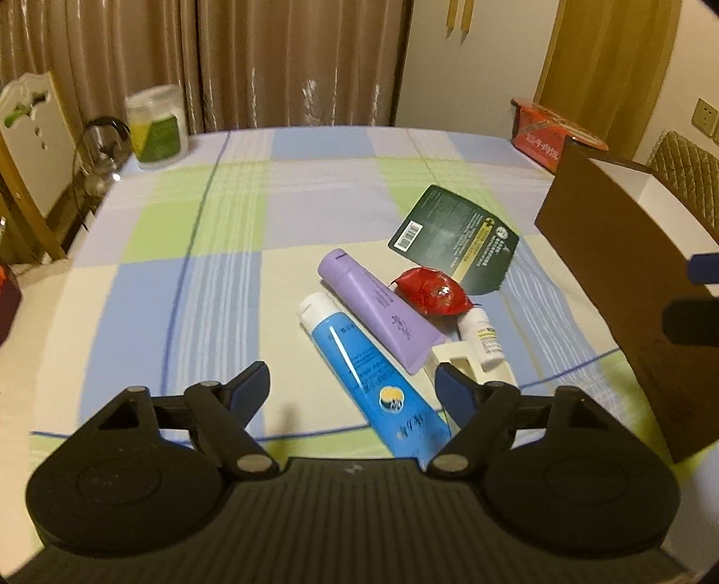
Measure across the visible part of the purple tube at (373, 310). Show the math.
Actual size ~ 3.4 cm
Endpoints: (363, 323), (391, 290)
Size in pixels = sqrt((391 - 363)**2 + (323 - 290)**2) = 43 px
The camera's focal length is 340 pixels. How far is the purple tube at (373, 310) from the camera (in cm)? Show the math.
Depth = focal length * actual size / size in pixels = 340 * 3.4 / 43 = 26.9 cm
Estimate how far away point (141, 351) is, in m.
0.219
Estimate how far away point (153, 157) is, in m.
0.373
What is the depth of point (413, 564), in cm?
3.6
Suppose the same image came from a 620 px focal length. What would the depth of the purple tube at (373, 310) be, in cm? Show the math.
Depth = focal length * actual size / size in pixels = 620 * 3.4 / 43 = 49.0 cm
